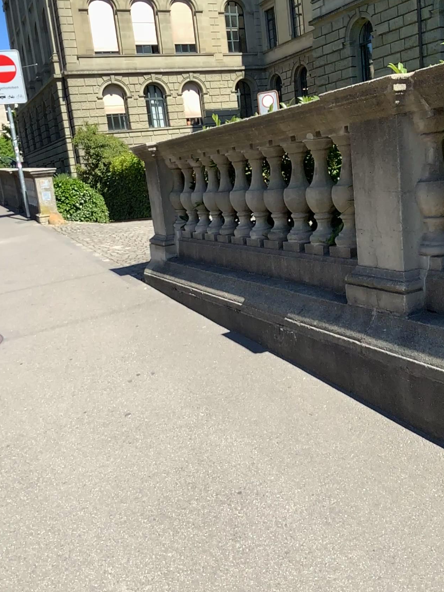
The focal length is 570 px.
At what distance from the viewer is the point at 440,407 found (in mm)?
2369

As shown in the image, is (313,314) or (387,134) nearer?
(387,134)

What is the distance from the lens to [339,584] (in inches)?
69.0

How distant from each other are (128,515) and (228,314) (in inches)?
82.5

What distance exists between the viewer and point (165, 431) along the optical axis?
2.79m

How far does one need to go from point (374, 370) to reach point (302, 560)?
1103mm

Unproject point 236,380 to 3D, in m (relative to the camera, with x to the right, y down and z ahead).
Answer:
(0.08, 0.49, 3.25)

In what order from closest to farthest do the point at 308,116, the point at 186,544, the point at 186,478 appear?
the point at 186,544 < the point at 186,478 < the point at 308,116

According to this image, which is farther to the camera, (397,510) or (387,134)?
(387,134)

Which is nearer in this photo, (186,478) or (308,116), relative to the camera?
(186,478)

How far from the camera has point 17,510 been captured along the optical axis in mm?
2342

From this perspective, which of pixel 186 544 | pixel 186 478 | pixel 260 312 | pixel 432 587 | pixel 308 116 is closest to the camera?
pixel 432 587

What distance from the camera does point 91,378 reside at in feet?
11.4

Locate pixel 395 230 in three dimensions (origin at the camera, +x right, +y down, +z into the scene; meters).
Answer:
(0.81, -0.31, 2.64)

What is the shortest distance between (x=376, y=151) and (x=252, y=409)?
141cm

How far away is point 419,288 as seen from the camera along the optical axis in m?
2.58

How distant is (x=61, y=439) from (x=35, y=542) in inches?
28.4

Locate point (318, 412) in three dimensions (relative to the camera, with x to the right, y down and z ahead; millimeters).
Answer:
(474, 573, 2788)

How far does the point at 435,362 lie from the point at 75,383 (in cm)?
207

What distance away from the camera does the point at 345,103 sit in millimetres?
2681

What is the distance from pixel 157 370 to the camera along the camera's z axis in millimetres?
3507

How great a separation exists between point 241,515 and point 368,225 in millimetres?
1476

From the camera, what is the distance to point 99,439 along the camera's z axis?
278cm
